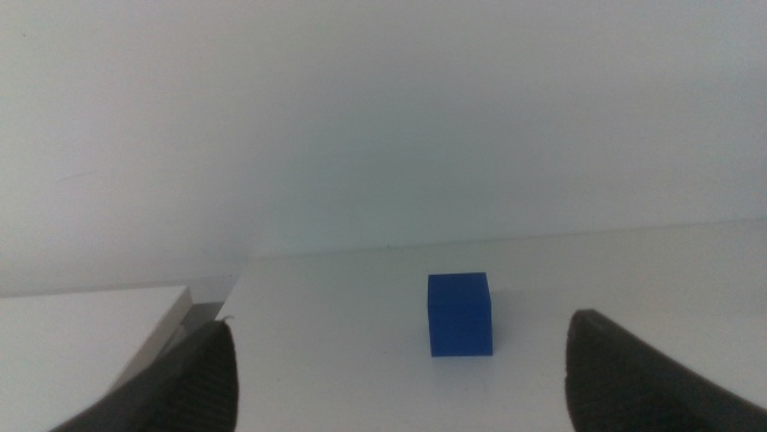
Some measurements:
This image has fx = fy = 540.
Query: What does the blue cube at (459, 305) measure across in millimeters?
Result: From the image, the width of the blue cube at (459, 305) is estimated at 49 millimetres.
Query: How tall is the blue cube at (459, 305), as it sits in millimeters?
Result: The blue cube at (459, 305) rises 52 millimetres from the table.
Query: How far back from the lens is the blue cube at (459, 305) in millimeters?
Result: In camera coordinates, the blue cube at (459, 305) has a depth of 428 millimetres.
